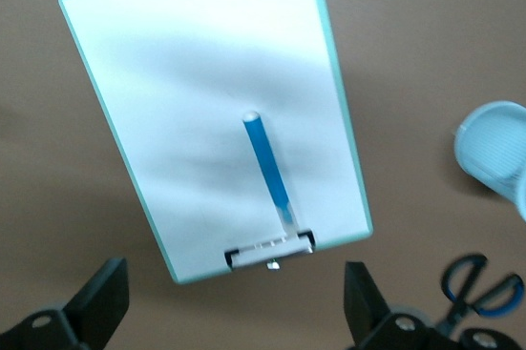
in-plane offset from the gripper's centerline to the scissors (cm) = 29.6 to the right; 13.5 down
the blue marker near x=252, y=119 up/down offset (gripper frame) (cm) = 5.4 up
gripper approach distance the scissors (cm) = 23.5
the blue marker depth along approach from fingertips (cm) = 18.7
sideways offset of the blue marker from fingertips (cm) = 0.2 to the right
